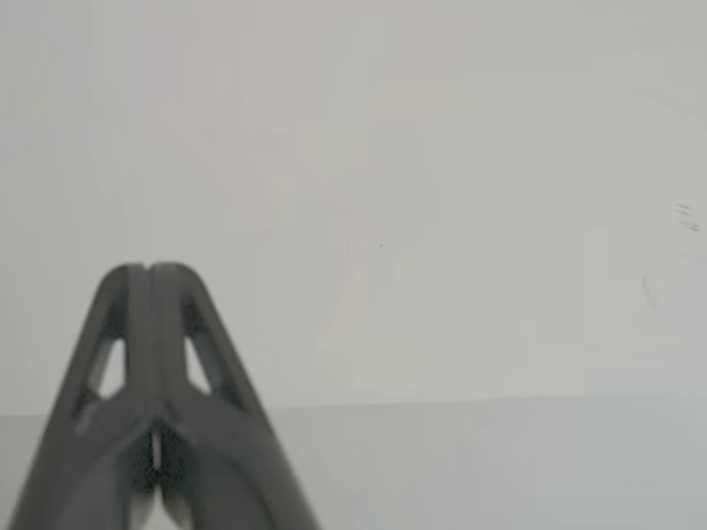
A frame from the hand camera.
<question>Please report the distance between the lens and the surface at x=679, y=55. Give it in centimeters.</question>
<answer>Relative to the camera, the surface at x=679, y=55 sits at a depth of 62.0 centimeters.</answer>
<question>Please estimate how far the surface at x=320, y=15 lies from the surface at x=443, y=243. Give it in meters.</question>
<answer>As the crow flies, the surface at x=320, y=15 to the surface at x=443, y=243 is 0.236 meters.</answer>
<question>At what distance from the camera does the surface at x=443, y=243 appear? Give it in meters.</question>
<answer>The surface at x=443, y=243 has a depth from the camera of 0.717 meters.</answer>
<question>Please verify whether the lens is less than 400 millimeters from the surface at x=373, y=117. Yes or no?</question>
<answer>No</answer>
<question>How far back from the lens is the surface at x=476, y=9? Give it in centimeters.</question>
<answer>The surface at x=476, y=9 has a depth from the camera of 57.2 centimeters.</answer>
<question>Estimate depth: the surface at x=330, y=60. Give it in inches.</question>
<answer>Looking through the camera, the surface at x=330, y=60 is about 23.0 inches away.</answer>
